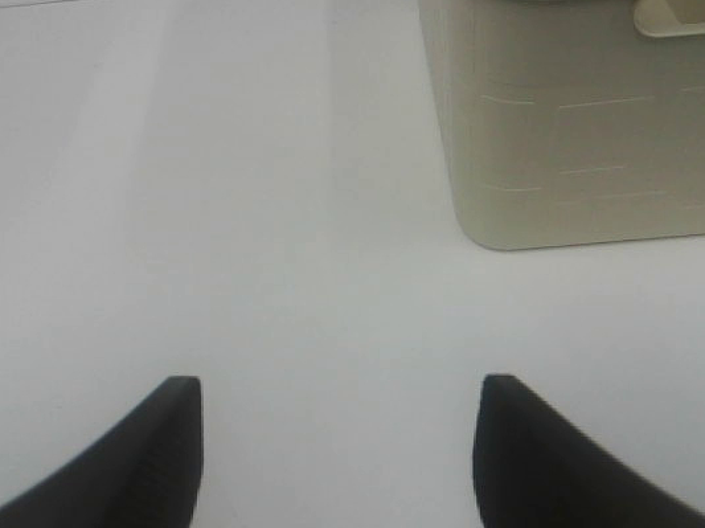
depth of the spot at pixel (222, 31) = 57 cm
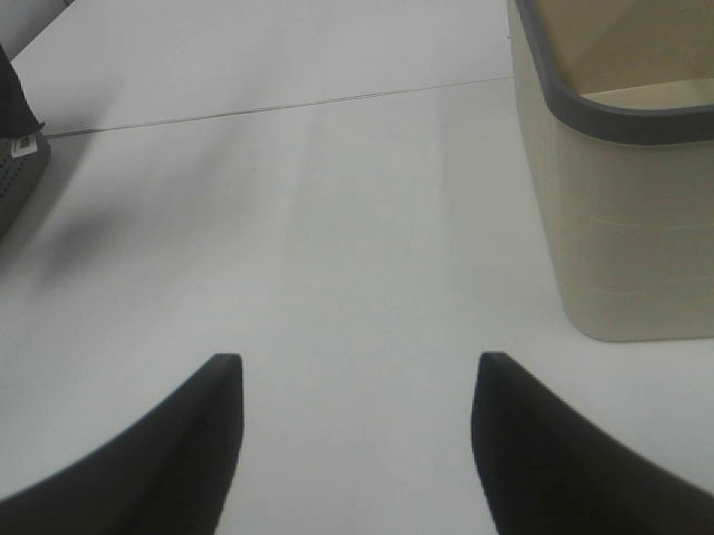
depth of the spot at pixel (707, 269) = 31 cm
